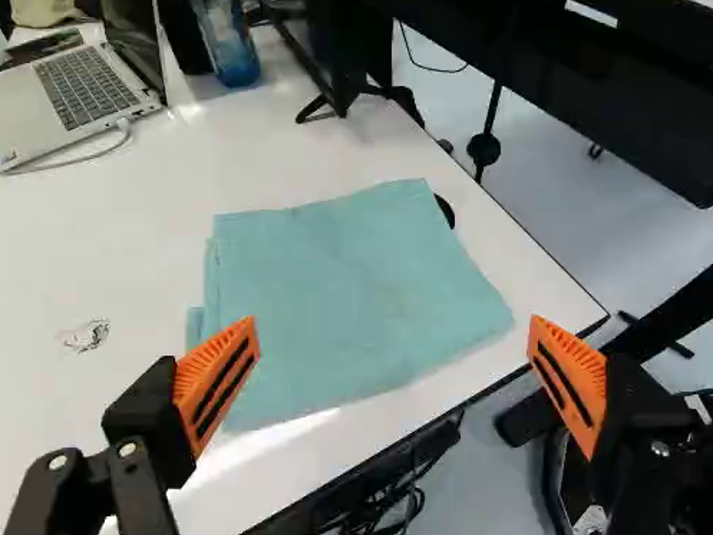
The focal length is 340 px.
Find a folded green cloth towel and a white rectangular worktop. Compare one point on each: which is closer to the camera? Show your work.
Folded green cloth towel: pixel (346, 293), depth ≈ 31.5 cm
White rectangular worktop: pixel (88, 235), depth ≈ 36.7 cm
Depths: 31.5 < 36.7
Closer: folded green cloth towel
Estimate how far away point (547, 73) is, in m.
0.43
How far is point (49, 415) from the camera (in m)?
0.26
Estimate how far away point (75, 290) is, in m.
0.33
